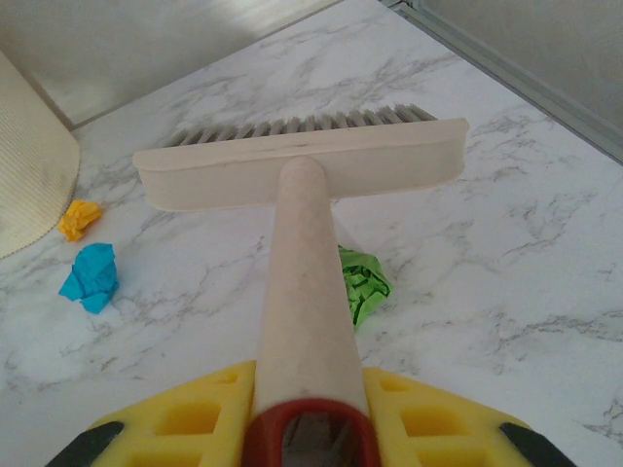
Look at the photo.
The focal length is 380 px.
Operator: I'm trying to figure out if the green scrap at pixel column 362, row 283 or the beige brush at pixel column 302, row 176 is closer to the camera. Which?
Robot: the beige brush
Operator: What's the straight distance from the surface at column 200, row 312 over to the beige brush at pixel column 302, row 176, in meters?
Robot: approximately 0.199 m
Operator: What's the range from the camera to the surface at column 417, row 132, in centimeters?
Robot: approximately 16.7 cm
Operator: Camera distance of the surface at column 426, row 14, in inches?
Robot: approximately 20.4 in
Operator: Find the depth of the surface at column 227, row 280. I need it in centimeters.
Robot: approximately 31.6 cm
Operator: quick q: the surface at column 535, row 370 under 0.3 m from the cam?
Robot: yep
